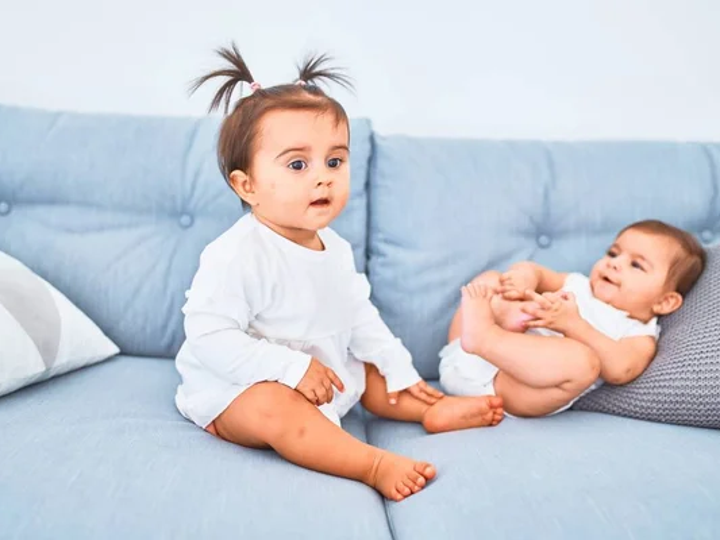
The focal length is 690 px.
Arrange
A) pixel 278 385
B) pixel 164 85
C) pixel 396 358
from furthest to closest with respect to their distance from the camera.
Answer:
pixel 164 85
pixel 396 358
pixel 278 385

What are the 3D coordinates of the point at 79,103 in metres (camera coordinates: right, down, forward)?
(-0.75, -0.45, 1.83)

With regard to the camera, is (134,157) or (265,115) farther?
(134,157)

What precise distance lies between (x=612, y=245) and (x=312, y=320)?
27.1 inches

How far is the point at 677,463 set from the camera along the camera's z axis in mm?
1011

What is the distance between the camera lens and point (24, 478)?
888mm

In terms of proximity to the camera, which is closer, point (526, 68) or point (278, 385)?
point (278, 385)

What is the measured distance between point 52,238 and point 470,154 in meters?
0.93

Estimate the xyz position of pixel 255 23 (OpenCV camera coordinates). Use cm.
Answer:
(-27, -65, 180)

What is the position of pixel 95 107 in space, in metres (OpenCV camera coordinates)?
(-0.71, -0.44, 1.84)

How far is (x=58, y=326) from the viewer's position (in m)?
1.28

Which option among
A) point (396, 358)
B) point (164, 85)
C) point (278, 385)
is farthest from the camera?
point (164, 85)

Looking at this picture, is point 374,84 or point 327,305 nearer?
point 327,305

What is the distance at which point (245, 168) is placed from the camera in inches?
45.4

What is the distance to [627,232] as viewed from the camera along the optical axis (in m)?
1.41

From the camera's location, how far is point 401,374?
4.32ft

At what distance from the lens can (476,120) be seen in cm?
188

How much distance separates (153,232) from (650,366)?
3.41ft

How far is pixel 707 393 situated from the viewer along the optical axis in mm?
1154

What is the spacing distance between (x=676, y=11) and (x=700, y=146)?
0.49 meters

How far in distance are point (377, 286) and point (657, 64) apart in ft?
3.51

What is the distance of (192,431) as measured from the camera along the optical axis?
113 centimetres

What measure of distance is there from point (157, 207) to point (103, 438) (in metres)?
0.62
